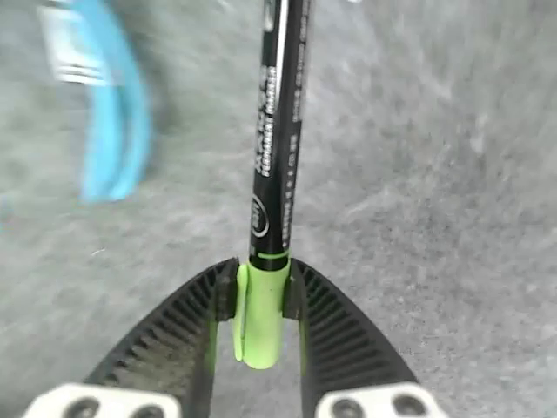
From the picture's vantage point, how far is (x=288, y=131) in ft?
0.336

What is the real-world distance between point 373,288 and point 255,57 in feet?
0.432

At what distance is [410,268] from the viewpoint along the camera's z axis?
209 mm

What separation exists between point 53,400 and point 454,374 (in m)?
0.218

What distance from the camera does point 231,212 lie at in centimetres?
19.8

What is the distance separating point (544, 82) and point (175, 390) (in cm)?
20.6

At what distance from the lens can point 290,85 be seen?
98 mm

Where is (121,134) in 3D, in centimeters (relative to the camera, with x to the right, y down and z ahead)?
(-7.7, -3.5, 18.4)

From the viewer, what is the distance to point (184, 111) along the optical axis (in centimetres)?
18.5

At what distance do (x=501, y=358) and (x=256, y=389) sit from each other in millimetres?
142

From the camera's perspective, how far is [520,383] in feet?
0.757

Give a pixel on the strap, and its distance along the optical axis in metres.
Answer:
(117, 131), 0.183 metres

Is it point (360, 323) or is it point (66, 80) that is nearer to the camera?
point (360, 323)

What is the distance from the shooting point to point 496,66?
185mm

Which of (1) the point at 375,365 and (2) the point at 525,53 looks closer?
(1) the point at 375,365

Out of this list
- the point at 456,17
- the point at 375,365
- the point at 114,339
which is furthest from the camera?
the point at 114,339

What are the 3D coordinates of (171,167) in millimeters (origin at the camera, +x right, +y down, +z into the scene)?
(-56, -20, 191)

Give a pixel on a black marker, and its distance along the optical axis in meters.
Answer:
(274,131), 0.102 meters

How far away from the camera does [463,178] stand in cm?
19.8
